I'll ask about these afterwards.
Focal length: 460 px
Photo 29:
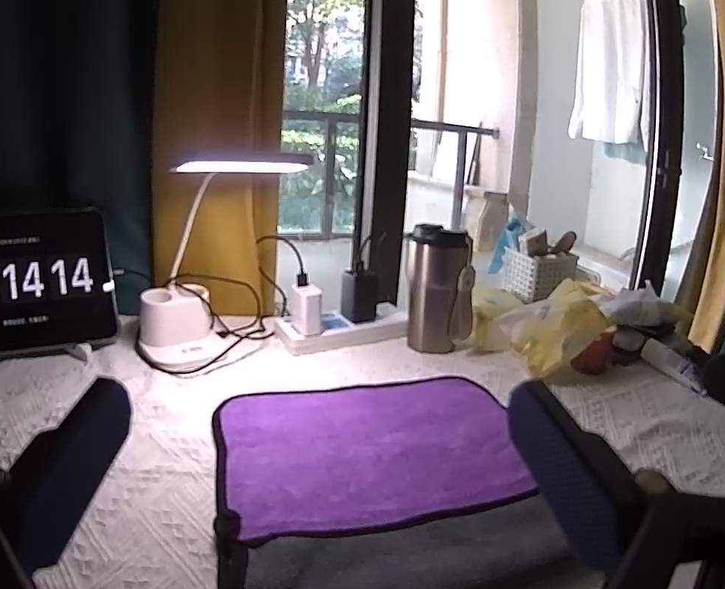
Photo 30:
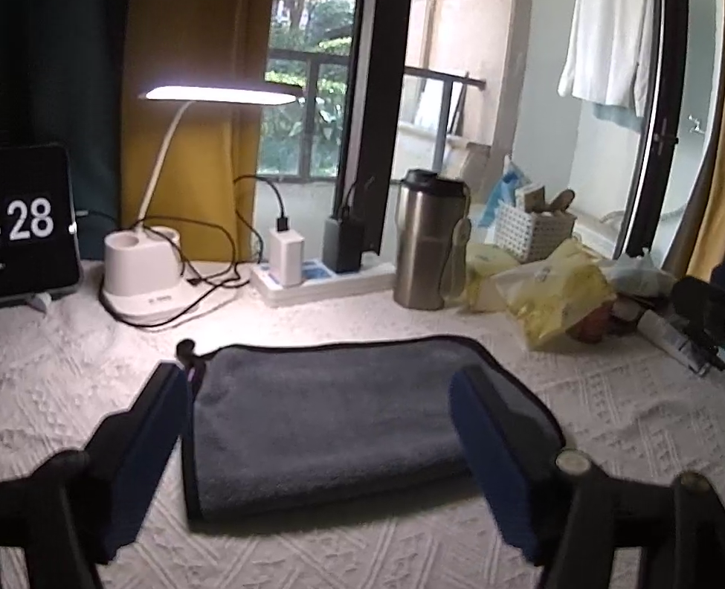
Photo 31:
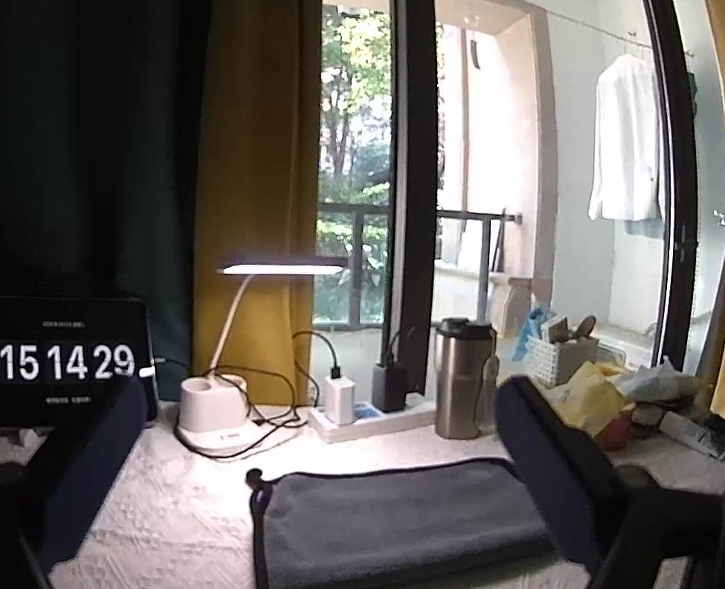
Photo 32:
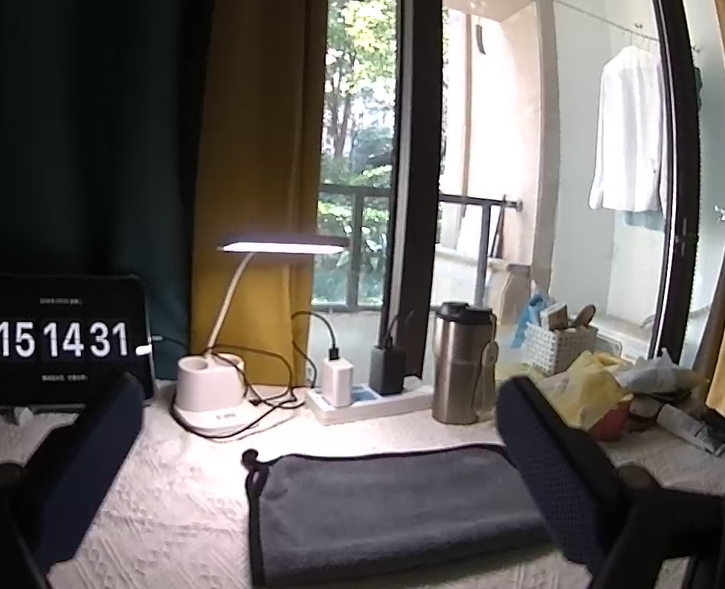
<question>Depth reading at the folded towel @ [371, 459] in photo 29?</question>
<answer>The folded towel @ [371, 459] in photo 29 lies at roughly 0.386 m from the camera.</answer>
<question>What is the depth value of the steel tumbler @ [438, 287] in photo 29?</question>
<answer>Along the camera's viewing axis, the steel tumbler @ [438, 287] in photo 29 is 0.575 m out.</answer>
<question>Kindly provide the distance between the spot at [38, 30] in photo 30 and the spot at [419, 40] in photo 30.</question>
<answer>Taking depth into account, the spot at [38, 30] in photo 30 and the spot at [419, 40] in photo 30 are 2.777 m apart.</answer>
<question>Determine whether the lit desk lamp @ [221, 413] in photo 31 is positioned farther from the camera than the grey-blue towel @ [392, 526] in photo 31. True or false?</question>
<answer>True</answer>
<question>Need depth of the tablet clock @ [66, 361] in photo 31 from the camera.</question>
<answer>Along the camera's viewing axis, the tablet clock @ [66, 361] in photo 31 is 0.503 m out.</answer>
